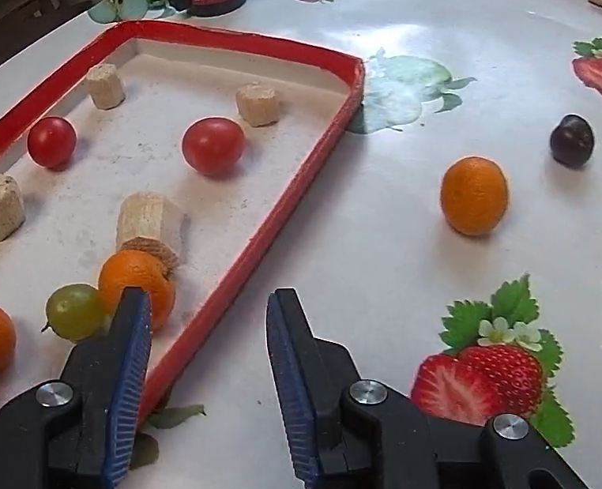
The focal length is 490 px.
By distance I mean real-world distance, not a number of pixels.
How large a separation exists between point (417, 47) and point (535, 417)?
0.844ft

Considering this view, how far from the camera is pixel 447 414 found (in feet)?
0.595

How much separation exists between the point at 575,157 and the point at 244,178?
0.186 meters

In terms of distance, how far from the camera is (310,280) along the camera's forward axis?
0.222m

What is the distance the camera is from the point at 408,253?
8.91 inches

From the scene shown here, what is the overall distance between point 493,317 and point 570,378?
4.7 cm

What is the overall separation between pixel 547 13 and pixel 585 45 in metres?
0.053

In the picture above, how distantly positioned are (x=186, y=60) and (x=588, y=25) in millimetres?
339

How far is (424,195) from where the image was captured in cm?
24.5

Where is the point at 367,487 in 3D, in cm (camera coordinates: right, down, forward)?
(1.2, 3.9, 7.1)

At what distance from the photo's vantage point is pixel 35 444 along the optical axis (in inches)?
2.48

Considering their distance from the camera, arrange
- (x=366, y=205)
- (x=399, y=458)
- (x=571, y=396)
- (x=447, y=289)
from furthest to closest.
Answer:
1. (x=366, y=205)
2. (x=447, y=289)
3. (x=571, y=396)
4. (x=399, y=458)

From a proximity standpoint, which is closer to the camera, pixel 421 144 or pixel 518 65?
pixel 421 144

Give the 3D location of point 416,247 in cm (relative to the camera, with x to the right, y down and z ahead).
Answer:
(5.5, 0.2, 22.8)

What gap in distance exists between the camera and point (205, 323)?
18.8 cm

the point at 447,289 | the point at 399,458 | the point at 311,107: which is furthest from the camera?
the point at 311,107

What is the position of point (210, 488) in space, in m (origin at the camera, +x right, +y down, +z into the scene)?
(-0.030, 0.095, 0.170)

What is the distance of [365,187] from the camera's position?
0.826 ft

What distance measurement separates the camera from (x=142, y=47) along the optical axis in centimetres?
34.4

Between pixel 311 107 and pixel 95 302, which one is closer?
pixel 95 302

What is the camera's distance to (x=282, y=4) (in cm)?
38.2

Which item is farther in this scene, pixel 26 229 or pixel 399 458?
pixel 26 229

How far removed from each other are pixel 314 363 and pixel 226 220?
0.520ft
